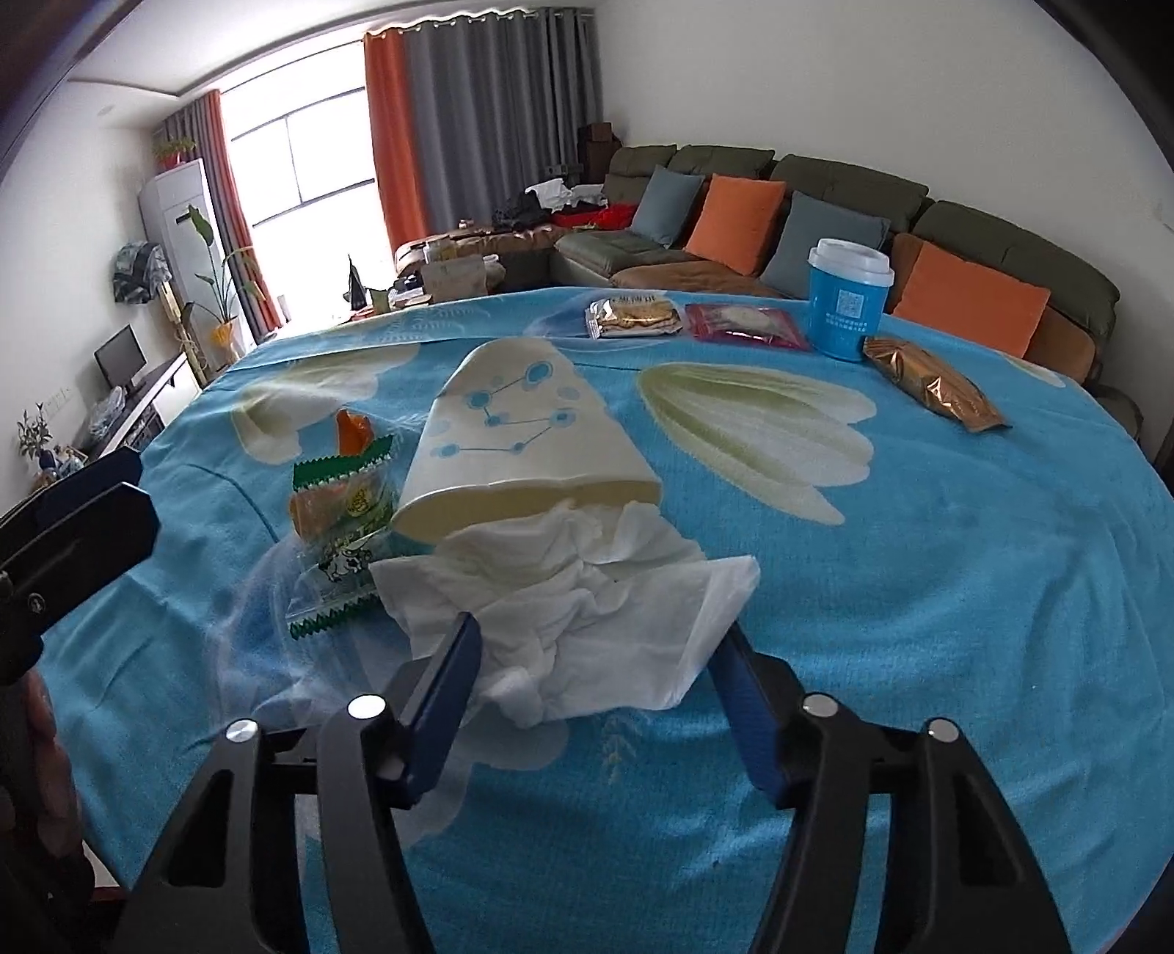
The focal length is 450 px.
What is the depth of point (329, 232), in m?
2.898
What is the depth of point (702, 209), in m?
1.805
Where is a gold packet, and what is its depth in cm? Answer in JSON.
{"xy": [919, 372], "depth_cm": 22.4}
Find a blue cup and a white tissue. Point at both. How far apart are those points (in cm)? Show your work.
Blue cup: at (850, 276), depth ≈ 22.6 cm
White tissue: at (596, 607), depth ≈ 12.1 cm
Difference across the image ≈ 24.0 cm
Depth difference = 22.6 - 12.1 = 10.5 cm
Distance = sqrt(difference across the image^2 + depth difference^2) = sqrt(24.0^2 + 10.5^2) = 26.2 cm
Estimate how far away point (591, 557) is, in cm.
13.0
